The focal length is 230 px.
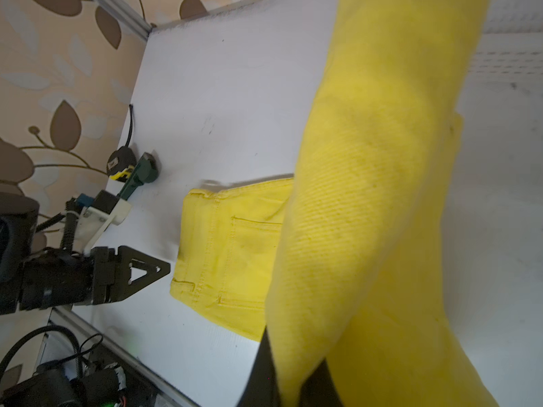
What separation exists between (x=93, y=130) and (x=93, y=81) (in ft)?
0.391

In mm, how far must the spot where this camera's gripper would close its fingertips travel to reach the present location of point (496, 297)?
264

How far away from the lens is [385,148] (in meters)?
0.070

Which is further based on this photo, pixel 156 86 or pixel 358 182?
pixel 156 86

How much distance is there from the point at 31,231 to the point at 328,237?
0.359 metres

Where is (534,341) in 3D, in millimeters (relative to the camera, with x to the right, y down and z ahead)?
(254, 125, 206)

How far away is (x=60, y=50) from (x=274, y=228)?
67.5 centimetres

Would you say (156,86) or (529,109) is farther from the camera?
(156,86)

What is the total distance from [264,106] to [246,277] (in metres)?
0.278

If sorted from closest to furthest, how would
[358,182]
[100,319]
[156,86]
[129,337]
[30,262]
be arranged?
1. [358,182]
2. [30,262]
3. [129,337]
4. [100,319]
5. [156,86]

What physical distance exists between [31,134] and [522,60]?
0.921 m

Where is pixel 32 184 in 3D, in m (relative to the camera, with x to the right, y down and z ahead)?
(-0.578, -0.044, 0.589)

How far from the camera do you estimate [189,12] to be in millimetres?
549

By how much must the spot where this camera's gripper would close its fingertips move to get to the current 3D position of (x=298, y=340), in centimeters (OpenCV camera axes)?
(0.2, -1.3, -3.1)

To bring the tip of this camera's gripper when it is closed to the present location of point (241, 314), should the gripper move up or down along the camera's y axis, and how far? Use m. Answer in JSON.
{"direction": "down", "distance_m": 0.107}

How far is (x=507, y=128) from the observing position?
0.243 m

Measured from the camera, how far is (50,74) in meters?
0.574

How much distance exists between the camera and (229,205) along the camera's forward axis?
1.294ft

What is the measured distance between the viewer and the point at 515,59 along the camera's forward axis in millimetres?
248

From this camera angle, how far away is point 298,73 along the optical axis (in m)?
0.392

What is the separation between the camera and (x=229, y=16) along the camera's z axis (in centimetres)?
50.7

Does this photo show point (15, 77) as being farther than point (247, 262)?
Yes

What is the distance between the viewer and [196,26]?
21.86 inches

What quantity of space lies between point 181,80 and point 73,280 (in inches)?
16.93

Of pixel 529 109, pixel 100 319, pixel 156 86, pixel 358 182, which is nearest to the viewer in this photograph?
pixel 358 182

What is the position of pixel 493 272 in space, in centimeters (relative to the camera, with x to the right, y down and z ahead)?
(23.5, 6.8, 22.8)

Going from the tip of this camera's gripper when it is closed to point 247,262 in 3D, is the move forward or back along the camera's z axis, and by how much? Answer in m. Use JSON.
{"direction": "forward", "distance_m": 0.270}
